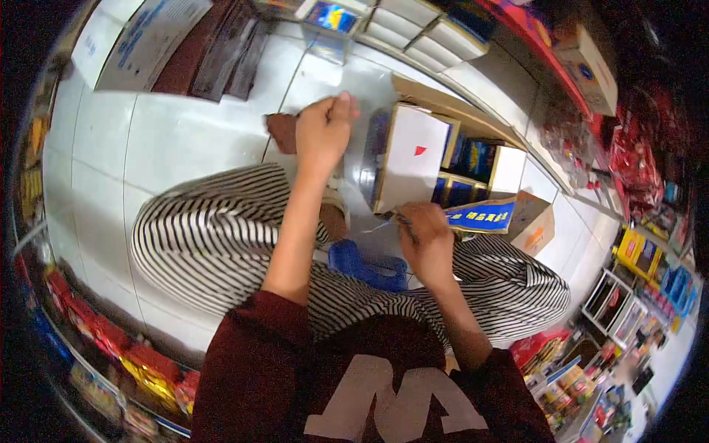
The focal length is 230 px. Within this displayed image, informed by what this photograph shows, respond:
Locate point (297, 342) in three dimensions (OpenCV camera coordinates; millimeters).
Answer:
(-92, 168, 280)

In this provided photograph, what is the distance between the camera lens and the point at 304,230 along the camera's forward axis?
23.0 centimetres

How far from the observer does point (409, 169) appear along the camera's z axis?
0.36m

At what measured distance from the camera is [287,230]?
0.23m

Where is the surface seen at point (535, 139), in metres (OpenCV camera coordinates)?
(0.518, -0.249, 0.507)

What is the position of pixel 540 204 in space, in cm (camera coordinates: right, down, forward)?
(56.2, -5.9, 55.8)

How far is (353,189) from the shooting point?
561 millimetres

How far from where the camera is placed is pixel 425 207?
0.29 meters

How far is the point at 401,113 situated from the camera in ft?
1.08

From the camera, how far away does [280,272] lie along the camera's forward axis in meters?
0.24

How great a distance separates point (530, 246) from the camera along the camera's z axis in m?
0.55

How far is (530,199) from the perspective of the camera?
55.7cm
